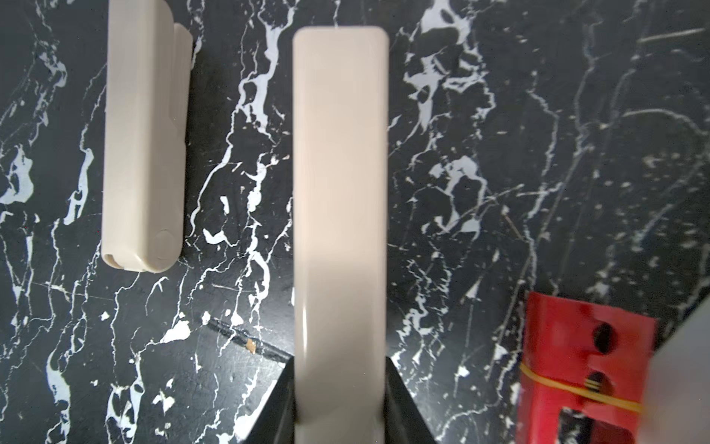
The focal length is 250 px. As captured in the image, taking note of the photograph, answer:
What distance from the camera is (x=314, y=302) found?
0.066 meters

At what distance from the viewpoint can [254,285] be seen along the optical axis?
0.152 metres

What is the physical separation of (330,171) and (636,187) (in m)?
0.166

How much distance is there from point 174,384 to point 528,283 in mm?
218

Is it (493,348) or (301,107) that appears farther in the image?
(493,348)

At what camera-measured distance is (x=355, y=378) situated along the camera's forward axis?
2.65 inches

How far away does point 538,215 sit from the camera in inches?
5.51

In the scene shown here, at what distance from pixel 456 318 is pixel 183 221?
0.175 m

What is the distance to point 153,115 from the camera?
13.2 cm

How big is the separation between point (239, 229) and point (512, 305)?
16.2 centimetres

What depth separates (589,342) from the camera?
0.393ft

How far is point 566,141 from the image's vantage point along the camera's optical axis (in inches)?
5.53

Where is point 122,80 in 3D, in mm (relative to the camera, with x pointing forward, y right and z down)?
(129, -124, -70)

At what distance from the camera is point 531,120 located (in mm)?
142

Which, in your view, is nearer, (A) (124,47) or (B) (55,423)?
(A) (124,47)

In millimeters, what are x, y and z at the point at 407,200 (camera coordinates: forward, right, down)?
(146, 29, -11)

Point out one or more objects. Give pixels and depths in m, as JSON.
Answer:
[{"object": "beige pruning pliers", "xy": [340, 191], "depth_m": 0.066}]

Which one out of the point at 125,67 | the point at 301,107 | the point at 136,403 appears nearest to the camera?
the point at 301,107
